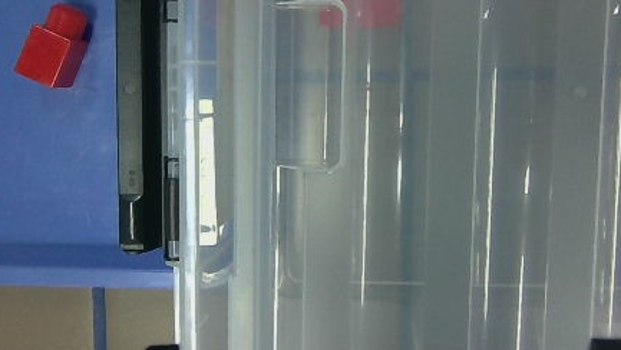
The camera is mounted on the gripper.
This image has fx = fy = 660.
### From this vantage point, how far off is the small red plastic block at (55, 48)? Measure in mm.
465mm, roughly.

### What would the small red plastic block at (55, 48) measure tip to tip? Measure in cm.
It's 6.0cm long.

